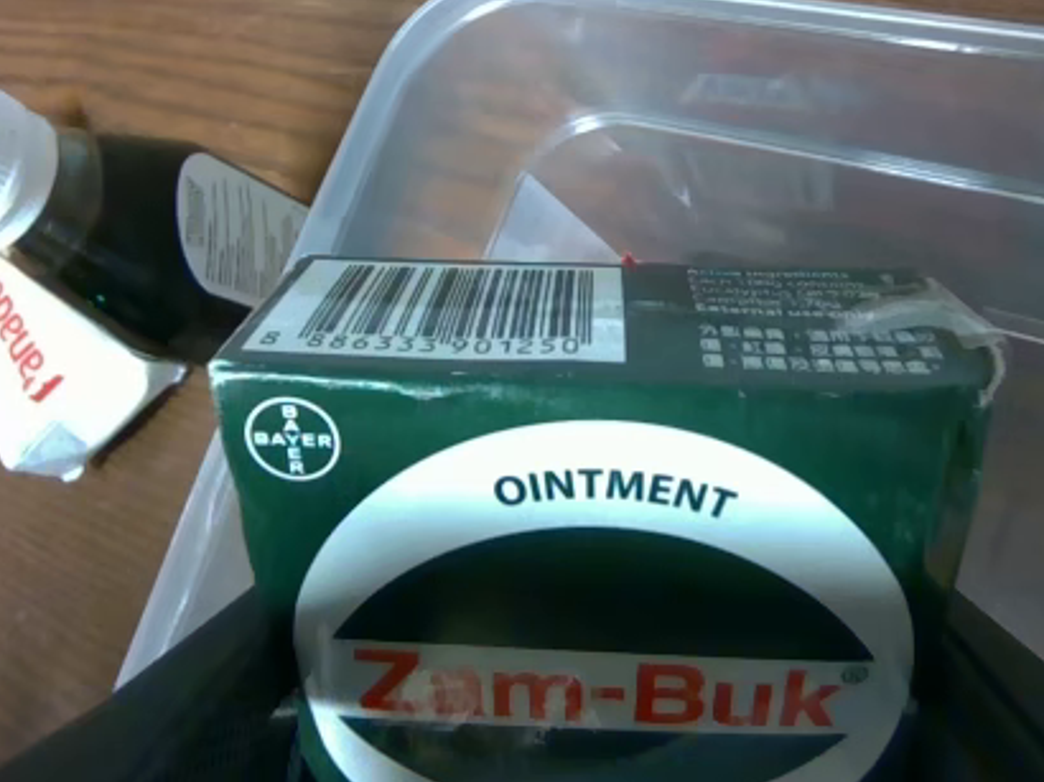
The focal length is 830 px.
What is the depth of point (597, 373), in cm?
6.2
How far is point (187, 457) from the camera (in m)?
0.24
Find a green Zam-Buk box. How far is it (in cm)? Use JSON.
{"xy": [607, 477], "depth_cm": 6.4}
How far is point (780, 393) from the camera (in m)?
0.06
